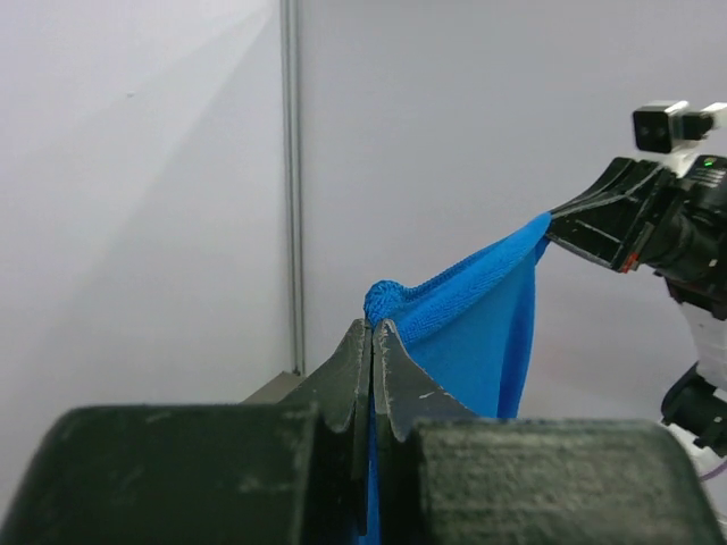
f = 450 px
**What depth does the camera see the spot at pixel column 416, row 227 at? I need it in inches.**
37.8 in

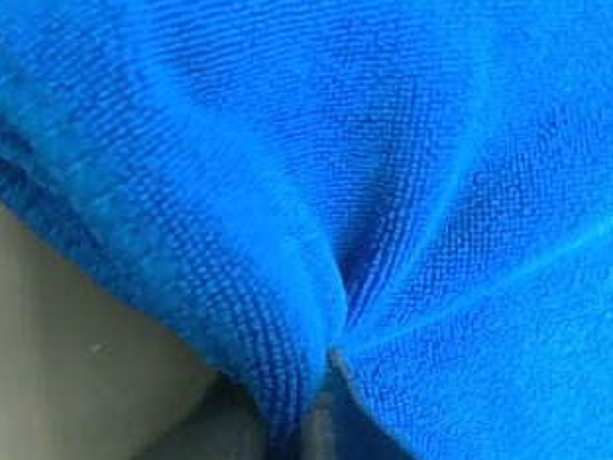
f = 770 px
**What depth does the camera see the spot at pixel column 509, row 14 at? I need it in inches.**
5.6 in

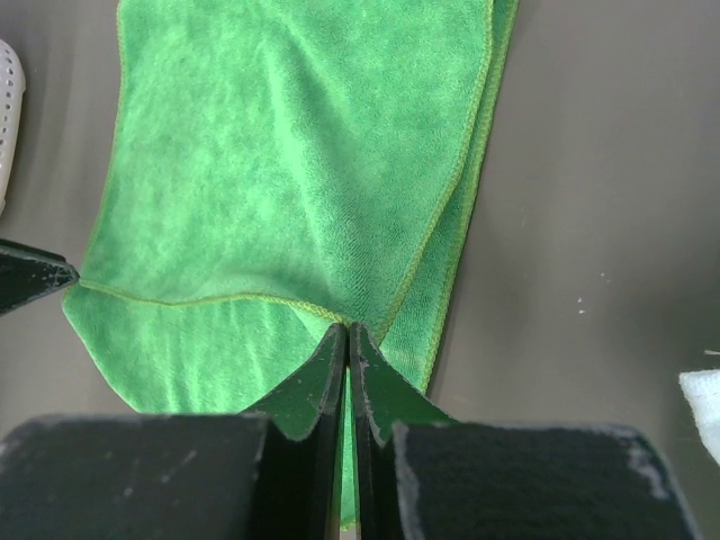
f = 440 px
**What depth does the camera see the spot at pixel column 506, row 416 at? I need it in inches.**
8.4 in

